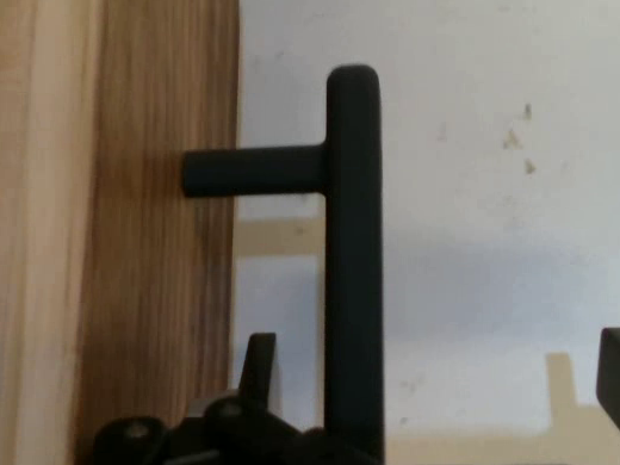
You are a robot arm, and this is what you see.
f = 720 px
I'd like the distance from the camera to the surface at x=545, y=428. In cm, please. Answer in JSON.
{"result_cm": 23.2}
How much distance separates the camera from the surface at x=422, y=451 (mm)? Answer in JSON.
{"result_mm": 237}
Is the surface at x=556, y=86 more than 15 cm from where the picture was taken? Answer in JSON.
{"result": true}
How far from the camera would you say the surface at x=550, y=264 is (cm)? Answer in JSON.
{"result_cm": 24.2}
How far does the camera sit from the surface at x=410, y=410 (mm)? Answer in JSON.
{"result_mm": 241}
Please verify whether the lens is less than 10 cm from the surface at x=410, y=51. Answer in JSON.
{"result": false}
